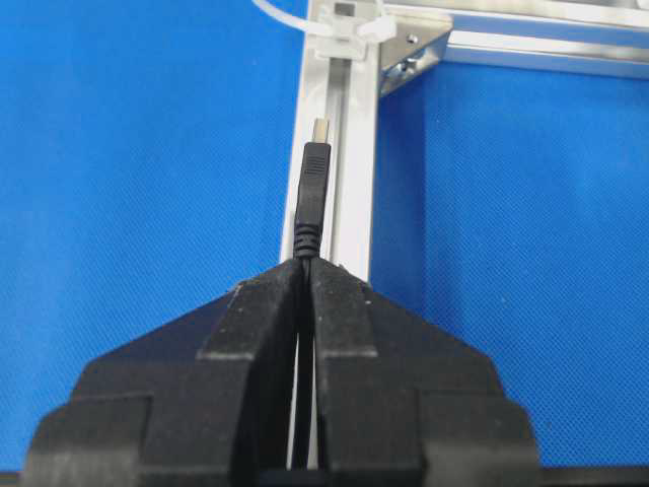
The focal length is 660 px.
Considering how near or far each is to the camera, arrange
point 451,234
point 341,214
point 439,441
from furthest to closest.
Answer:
point 451,234 > point 341,214 > point 439,441

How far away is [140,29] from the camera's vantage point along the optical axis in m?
0.290

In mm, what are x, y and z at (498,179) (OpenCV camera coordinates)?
(70, -29, 259)

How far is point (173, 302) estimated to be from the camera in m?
0.232

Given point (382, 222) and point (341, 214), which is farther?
point (382, 222)

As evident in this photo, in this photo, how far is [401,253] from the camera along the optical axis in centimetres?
24.3

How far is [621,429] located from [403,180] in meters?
0.117

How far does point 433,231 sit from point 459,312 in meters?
0.033

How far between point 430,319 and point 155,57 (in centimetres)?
16.1

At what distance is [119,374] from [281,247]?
0.159 m

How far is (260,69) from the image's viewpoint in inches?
11.08

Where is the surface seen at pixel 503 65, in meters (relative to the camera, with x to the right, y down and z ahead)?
(0.078, -0.080, 0.280)

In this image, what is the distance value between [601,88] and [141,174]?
0.195 m

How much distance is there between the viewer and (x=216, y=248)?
24.2 centimetres

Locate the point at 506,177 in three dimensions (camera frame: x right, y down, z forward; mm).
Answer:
(73, -30, 259)

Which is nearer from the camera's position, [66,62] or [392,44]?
[392,44]

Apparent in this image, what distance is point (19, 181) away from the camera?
0.253 meters

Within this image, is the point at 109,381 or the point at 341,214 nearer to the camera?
the point at 109,381

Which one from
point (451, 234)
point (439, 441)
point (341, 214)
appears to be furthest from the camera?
point (451, 234)

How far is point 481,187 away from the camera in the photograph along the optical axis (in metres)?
0.257

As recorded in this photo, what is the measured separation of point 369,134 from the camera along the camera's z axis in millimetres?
238

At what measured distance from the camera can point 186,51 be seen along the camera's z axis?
0.934ft

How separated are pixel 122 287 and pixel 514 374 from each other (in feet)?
0.457
